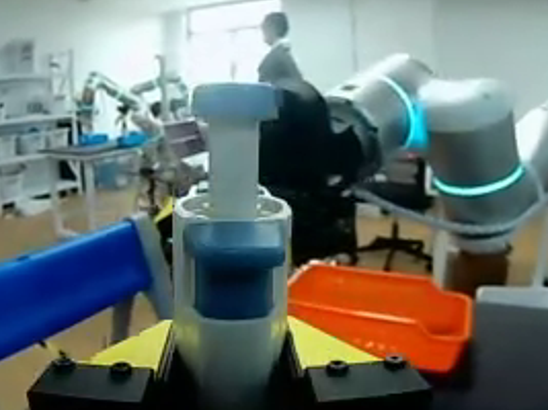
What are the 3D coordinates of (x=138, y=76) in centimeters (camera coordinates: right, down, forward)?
(-189.6, -179.8, 574.3)

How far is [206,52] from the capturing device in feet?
19.879

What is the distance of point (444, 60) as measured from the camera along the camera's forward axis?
481.6 cm

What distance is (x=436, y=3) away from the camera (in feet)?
15.349

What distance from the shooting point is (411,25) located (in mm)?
4859

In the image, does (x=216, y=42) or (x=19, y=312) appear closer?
(x=19, y=312)

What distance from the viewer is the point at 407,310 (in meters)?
0.719

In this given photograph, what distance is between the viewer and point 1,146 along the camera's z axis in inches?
152.35

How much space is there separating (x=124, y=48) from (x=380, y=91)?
5830 mm

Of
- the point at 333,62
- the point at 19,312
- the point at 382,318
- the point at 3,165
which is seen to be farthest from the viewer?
the point at 333,62

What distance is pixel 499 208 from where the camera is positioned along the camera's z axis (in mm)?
413

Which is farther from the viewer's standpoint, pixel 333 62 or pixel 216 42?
pixel 216 42

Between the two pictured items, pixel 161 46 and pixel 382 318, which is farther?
pixel 161 46

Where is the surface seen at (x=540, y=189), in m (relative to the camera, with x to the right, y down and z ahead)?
(0.296, -0.009, 0.417)

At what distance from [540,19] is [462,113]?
5.351 metres

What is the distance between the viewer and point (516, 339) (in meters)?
0.640

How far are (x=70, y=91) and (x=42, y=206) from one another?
1453mm

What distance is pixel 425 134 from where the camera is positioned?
1.448 ft

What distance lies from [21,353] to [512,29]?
560.9 centimetres

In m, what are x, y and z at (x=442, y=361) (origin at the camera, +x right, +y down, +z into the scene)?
(0.248, 0.232, 0.577)

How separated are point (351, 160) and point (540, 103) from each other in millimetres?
5297

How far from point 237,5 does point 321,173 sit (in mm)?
6012

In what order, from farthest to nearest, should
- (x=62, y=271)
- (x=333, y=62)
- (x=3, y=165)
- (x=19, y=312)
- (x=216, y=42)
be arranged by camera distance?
(x=216, y=42) → (x=333, y=62) → (x=3, y=165) → (x=62, y=271) → (x=19, y=312)
